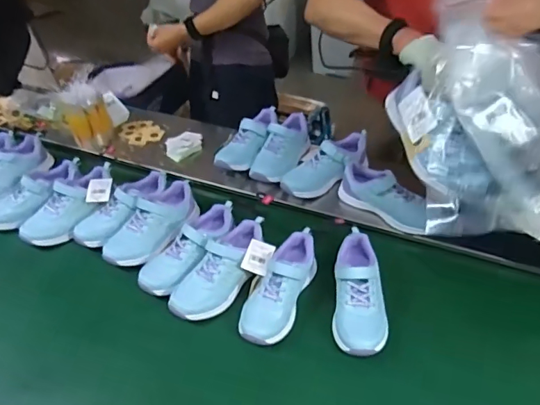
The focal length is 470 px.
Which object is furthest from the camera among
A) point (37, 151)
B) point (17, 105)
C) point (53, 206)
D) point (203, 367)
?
point (17, 105)

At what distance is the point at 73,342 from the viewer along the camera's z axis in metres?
0.786

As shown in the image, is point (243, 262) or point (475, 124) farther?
point (243, 262)

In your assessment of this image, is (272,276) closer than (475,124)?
No

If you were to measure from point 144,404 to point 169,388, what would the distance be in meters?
0.046

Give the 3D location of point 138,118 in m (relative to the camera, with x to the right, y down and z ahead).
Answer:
(-0.374, -0.238, 1.336)

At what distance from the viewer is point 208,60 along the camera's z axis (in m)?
1.334

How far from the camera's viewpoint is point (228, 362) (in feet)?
2.648

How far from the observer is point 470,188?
2.165 feet

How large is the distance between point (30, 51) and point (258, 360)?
4.334 feet

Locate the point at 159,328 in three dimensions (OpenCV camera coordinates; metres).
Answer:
(-0.194, 0.221, 0.807)

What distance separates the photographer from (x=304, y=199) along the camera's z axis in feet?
3.468

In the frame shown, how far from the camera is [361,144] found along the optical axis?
3.599 ft

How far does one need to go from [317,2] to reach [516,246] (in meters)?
0.613

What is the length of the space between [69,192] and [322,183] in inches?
22.02

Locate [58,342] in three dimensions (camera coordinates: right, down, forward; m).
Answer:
(-0.363, 0.241, 0.786)

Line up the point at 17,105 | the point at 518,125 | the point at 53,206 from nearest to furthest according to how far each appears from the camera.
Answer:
1. the point at 518,125
2. the point at 53,206
3. the point at 17,105

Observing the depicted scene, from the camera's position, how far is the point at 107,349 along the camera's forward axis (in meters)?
0.771

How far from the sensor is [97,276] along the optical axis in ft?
2.937

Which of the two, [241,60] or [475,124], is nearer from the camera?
[475,124]

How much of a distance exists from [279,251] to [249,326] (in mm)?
164

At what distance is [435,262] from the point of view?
0.945 m

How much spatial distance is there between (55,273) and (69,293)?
0.079 metres
